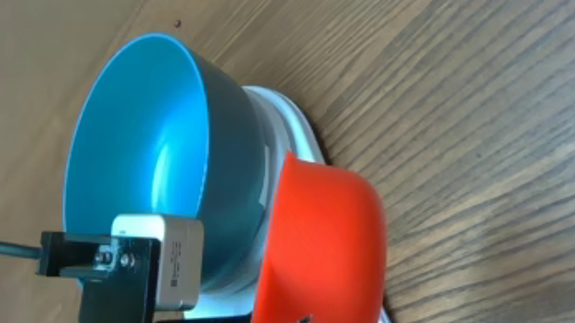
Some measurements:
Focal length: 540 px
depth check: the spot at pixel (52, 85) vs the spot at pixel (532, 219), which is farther spot at pixel (52, 85)
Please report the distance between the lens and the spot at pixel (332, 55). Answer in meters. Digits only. 0.362
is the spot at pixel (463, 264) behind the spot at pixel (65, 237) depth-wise Yes
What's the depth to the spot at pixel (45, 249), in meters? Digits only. 0.234
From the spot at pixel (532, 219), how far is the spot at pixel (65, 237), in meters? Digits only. 0.215
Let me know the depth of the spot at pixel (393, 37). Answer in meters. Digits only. 0.329
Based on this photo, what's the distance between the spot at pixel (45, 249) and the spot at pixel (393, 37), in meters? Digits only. 0.227
